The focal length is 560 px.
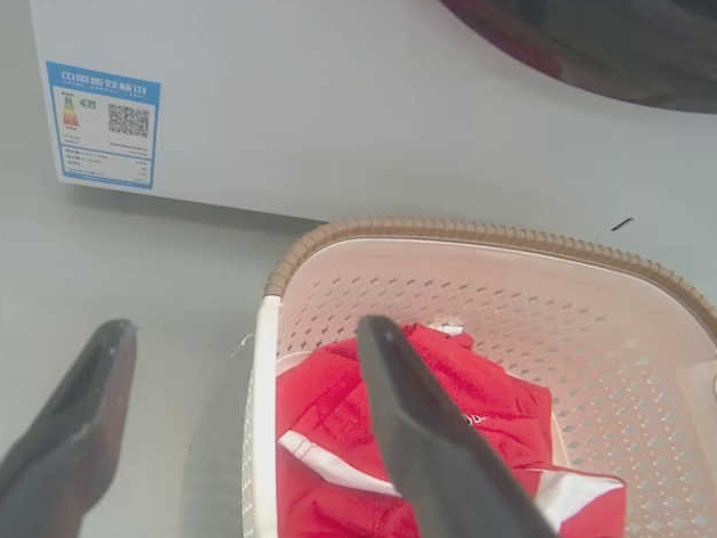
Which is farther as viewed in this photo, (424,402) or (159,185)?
(159,185)

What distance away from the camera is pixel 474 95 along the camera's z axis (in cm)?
35.6

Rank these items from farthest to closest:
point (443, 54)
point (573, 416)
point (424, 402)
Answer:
point (573, 416), point (443, 54), point (424, 402)

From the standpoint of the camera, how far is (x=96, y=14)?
28.2 centimetres

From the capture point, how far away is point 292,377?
388mm

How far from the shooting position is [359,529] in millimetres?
337

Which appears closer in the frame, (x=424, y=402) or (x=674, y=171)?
(x=424, y=402)

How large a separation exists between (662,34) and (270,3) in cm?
18.2

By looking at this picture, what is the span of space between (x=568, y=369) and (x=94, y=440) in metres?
0.43

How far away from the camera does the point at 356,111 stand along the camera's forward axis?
14.26 inches

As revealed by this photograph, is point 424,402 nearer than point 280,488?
Yes

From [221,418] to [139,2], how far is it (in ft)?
0.88

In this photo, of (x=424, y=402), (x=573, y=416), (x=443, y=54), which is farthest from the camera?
(x=573, y=416)

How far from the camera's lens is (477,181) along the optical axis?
0.44 metres

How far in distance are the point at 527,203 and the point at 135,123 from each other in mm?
301

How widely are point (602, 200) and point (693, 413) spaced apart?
6.62 inches

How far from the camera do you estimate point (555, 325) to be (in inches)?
17.20

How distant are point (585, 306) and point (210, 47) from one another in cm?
30.3

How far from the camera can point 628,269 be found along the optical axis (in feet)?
1.29

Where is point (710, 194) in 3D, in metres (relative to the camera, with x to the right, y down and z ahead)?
(0.263, -0.056, 0.470)

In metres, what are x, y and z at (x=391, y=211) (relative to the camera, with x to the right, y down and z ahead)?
(0.026, -0.046, 0.467)

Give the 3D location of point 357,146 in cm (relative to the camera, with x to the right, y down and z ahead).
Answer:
(-0.1, -8.4, 39.4)

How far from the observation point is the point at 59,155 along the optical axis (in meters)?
0.38
